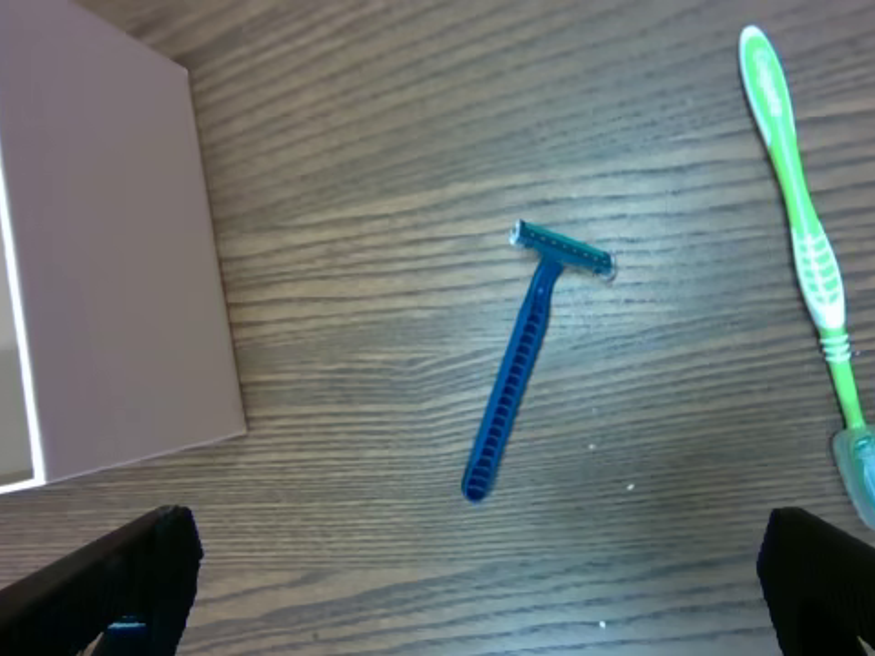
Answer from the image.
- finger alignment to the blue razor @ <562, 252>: Right: 35 millimetres / up: 0 millimetres
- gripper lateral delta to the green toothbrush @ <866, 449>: Right: 134 millimetres
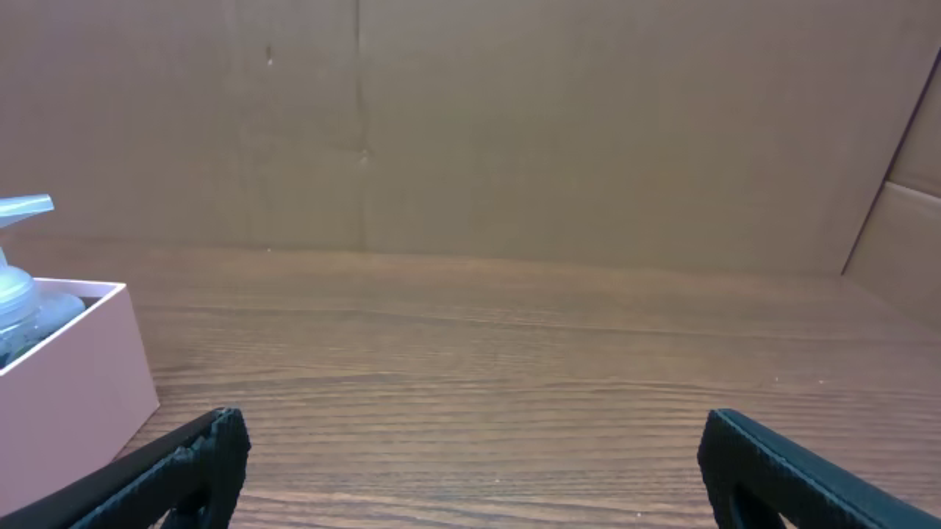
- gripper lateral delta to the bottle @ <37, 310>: Left: 249 millimetres
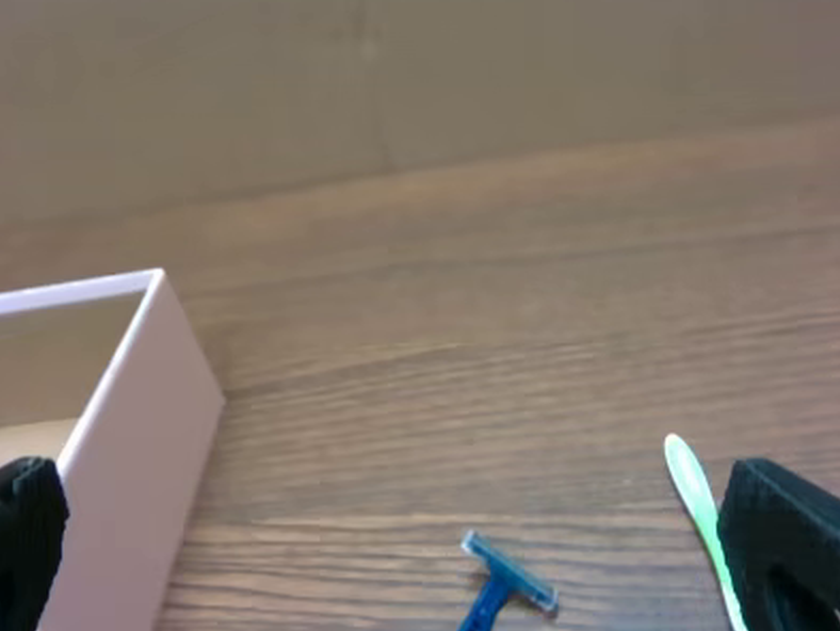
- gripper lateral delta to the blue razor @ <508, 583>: Right: 53 millimetres
